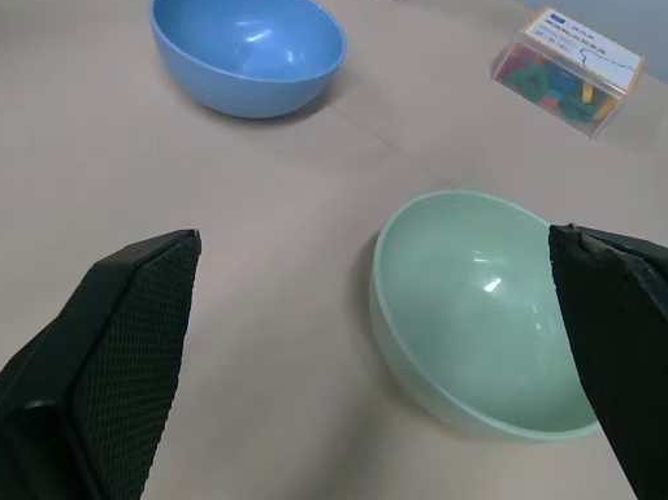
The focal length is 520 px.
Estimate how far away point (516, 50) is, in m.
0.490
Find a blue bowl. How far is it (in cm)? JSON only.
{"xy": [248, 44], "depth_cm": 39.4}
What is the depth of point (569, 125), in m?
0.502
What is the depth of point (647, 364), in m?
0.068
